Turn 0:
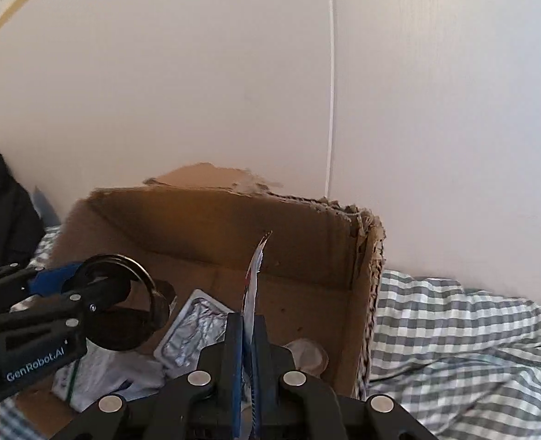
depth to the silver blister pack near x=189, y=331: 261mm
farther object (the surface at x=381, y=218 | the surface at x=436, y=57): the surface at x=381, y=218
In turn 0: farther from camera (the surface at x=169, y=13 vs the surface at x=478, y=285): the surface at x=478, y=285
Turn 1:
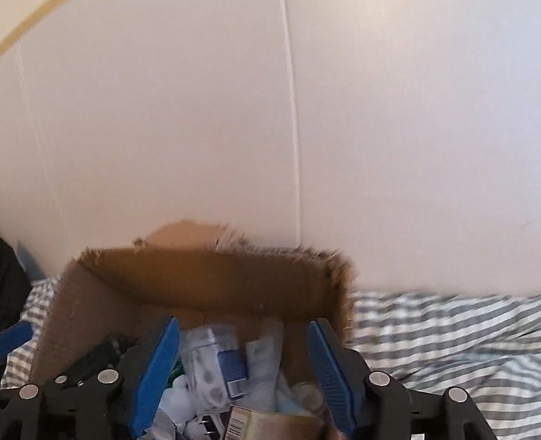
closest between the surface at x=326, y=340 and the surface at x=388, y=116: the surface at x=326, y=340
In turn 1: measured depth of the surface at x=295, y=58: 207mm
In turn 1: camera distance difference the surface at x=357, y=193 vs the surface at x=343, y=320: 106mm
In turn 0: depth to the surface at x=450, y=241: 259mm
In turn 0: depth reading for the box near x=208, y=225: 238mm
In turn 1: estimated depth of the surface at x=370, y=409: 63mm
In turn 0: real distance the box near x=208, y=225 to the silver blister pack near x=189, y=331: 114mm
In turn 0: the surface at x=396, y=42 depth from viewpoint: 174mm
